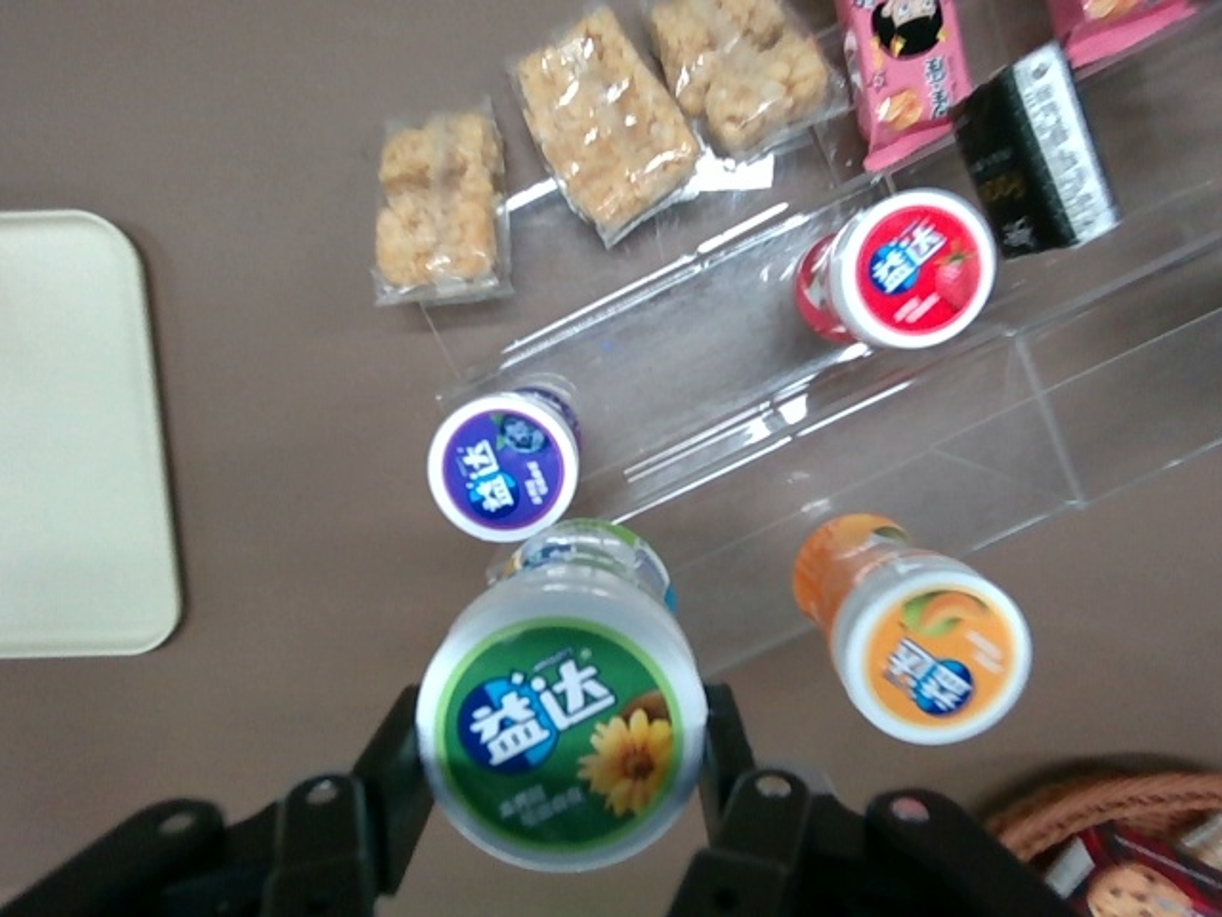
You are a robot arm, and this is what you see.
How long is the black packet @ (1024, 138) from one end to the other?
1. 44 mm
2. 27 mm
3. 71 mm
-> 3
